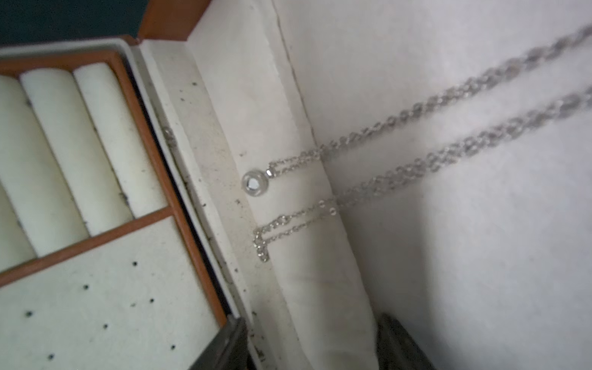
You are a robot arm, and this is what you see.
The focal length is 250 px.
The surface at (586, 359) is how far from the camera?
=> About 5.5 centimetres.
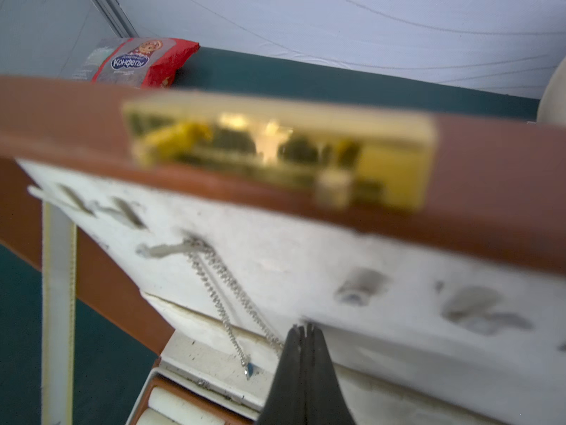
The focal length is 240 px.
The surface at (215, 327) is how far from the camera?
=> About 13.3 centimetres.
